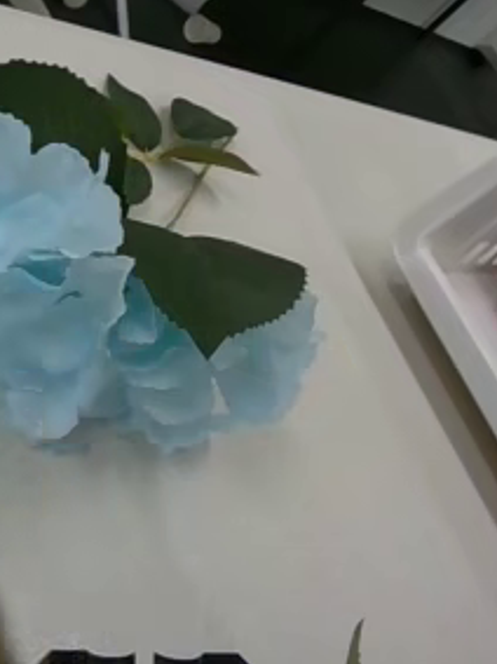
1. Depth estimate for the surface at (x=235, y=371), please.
35.8 cm
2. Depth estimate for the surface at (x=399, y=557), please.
48.9 cm
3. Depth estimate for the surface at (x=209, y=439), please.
44.0 cm
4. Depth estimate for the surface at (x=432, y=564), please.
50.4 cm
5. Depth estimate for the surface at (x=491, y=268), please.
72.1 cm
